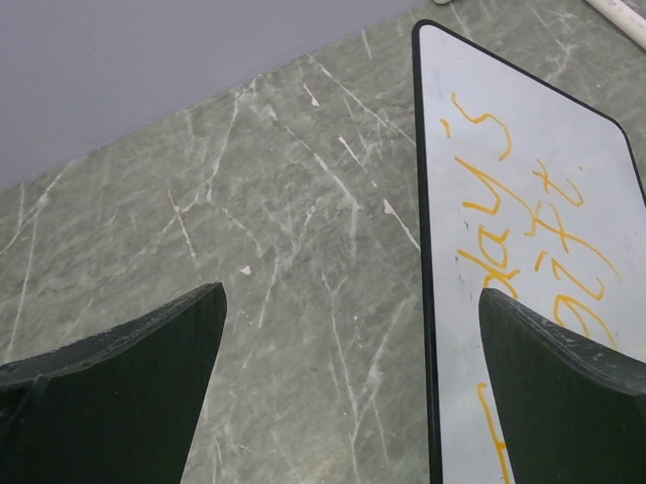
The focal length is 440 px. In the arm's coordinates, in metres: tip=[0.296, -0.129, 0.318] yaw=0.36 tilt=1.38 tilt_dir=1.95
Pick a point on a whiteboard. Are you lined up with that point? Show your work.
Whiteboard: pixel (538, 231)
Spot straight below the gripper: (380, 413)
Offset right in the image ≈ 0.132 m
Offset up in the image ≈ 0.122 m
Image right, in the arm's axes = (cos(yaw), sin(yaw)) = (cos(0.36), sin(0.36)) = (0.936, 0.352)
Image up, in the arm's axes = (-sin(yaw), cos(yaw)) = (-0.352, 0.936)
Move = offset right × image right + offset up × image up = 0.132 × (0.936, 0.352) + 0.122 × (-0.352, 0.936) = (0.081, 0.161) m
Target = tip + move = (0.296, -0.129) + (0.081, 0.161) = (0.377, 0.032) m
Length of the move = √(0.081² + 0.161²) = 0.180 m
Lined up (within 0.02 m)? 0.180 ≥ 0.02, so no
